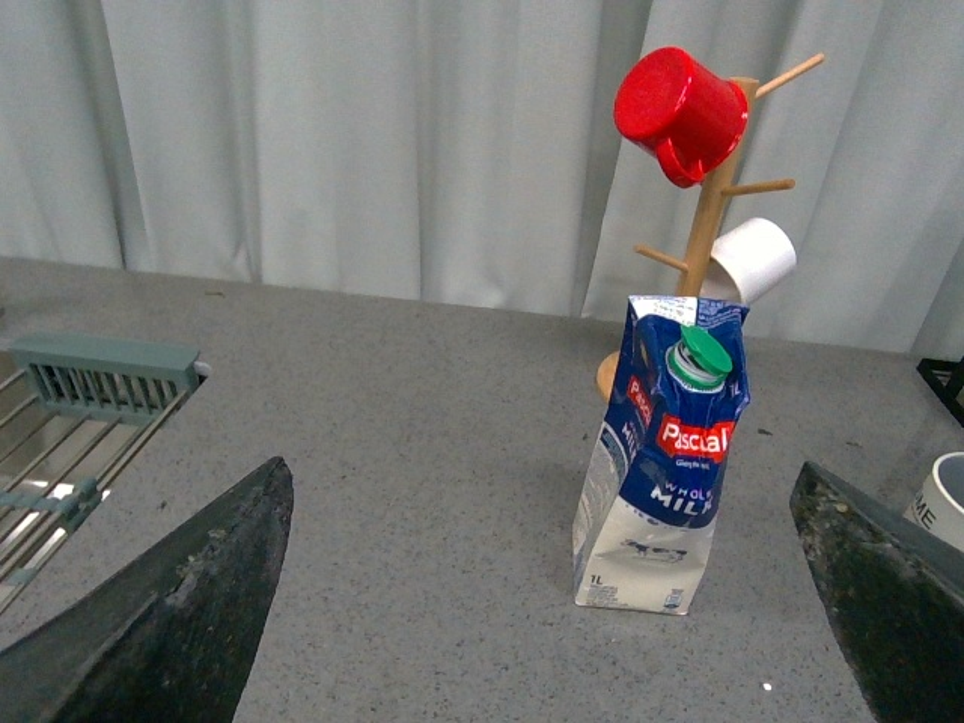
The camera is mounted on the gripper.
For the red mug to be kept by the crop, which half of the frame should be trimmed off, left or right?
left
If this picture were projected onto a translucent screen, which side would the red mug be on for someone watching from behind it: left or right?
left
